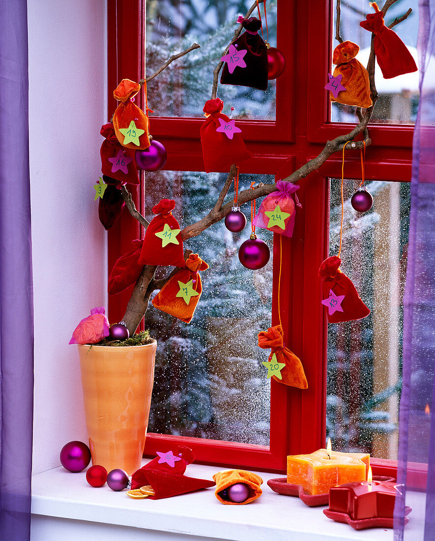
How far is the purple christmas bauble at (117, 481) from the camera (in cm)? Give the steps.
Endpoints: (106, 480), (129, 480)
True size ~ 4.3 cm
Size in the image = 129 - 106 = 23 px
Focal length ~ 1600 px
Distance = focal length * true size / size in the image = 1600 * 4.3 / 23 = 299.1 cm
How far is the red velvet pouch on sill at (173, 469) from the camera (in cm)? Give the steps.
Endpoints: (130, 487), (214, 482)
True size ~ 15.7 cm
Size in the image = sqrt((214 - 130)**2 + (487 - 482)**2) = 84 px
Distance = focal length * true size / size in the image = 1600 * 15.7 / 84 = 299.0 cm
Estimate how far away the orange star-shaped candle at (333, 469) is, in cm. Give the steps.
Endpoints: (286, 472), (367, 472)
True size ~ 14.9 cm
Size in the image = 367 - 286 = 81 px
Distance = focal length * true size / size in the image = 1600 * 14.9 / 81 = 294.3 cm
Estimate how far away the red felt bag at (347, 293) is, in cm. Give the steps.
Endpoints: (326, 258), (360, 318)
True size ~ 12.8 cm
Size in the image = sqrt((360 - 326)**2 + (318 - 258)**2) = 69 px
Distance = focal length * true size / size in the image = 1600 * 12.8 / 69 = 296.8 cm
